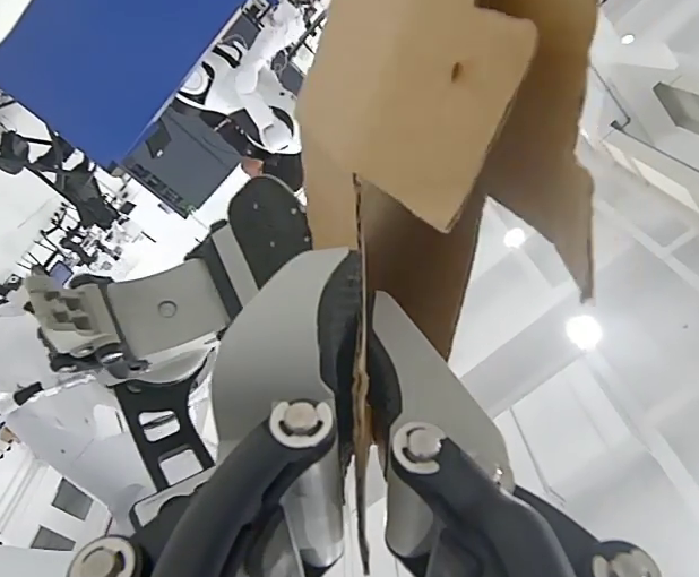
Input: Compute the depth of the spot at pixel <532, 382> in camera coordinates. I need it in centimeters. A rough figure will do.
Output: 593
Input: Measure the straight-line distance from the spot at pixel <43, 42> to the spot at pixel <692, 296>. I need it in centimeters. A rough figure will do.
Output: 556
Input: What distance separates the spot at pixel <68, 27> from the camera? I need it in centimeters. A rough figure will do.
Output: 108
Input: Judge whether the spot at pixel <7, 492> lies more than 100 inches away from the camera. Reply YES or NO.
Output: YES.
